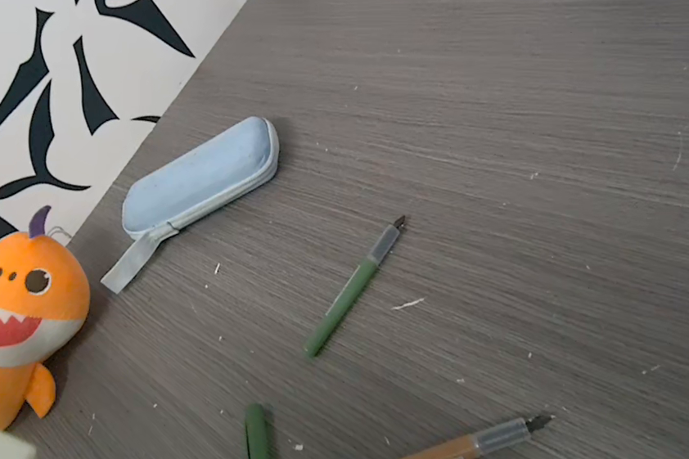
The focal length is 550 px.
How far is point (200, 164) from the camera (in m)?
0.54
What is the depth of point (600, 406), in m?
0.29
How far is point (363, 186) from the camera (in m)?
0.47
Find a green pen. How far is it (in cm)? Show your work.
Pixel: (366, 271)
Edge pixels: (307, 354), (405, 216)
Span in the image = √((405 − 307)² + (354 − 216)²) = 169 px
True span ≈ 12.3 cm
Distance = focal length × true span / span in the image = 550 × 12.3 / 169 = 40.0 cm
